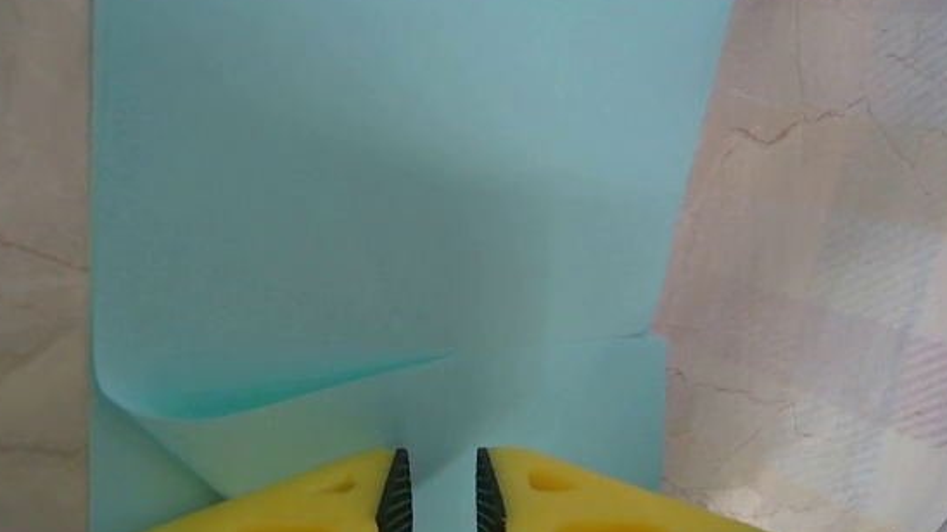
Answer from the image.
Question: Work out how much the end effector should move sideways and vertically to point at the paper located at column 406, row 45. In cm, please. No need to be exact.
Answer: Left: 0cm, then up: 6cm.

Question: How far is the paper located at column 406, row 45 from me, looking through this camera, in cm? No need to be exact.
Answer: 8cm.

